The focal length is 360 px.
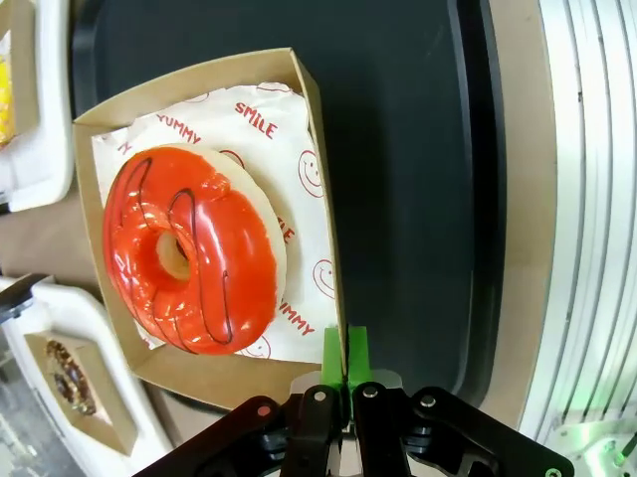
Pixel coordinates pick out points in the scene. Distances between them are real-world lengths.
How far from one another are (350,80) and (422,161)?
0.055 meters

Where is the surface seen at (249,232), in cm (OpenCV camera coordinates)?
(-2.4, -0.4, 12.1)

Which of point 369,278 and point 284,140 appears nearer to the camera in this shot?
point 284,140

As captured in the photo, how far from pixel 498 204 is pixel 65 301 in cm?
33.8

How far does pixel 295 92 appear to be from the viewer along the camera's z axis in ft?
0.403

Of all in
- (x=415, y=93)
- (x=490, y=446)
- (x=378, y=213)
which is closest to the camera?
(x=490, y=446)

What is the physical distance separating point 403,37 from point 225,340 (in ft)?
0.530

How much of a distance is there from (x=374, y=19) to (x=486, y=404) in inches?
9.33

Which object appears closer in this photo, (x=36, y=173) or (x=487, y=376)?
(x=487, y=376)

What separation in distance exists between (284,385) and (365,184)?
10.7cm

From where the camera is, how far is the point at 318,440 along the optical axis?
8.0 centimetres

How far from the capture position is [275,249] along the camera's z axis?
0.128m

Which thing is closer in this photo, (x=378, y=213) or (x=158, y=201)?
(x=158, y=201)

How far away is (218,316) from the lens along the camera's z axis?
0.419 feet

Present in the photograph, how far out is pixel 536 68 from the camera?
14.0 cm

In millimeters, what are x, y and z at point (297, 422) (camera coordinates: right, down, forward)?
(-6, 47, 88)

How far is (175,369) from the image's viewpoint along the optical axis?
17.7 cm

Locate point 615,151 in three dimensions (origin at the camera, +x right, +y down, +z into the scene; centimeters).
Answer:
(16.2, -5.1, 14.4)

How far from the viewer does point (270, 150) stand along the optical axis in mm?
131

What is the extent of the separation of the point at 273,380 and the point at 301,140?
0.107 m

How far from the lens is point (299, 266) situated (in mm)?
144

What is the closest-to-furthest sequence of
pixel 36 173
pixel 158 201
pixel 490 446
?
pixel 490 446 < pixel 158 201 < pixel 36 173

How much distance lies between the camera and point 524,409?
0.206 metres
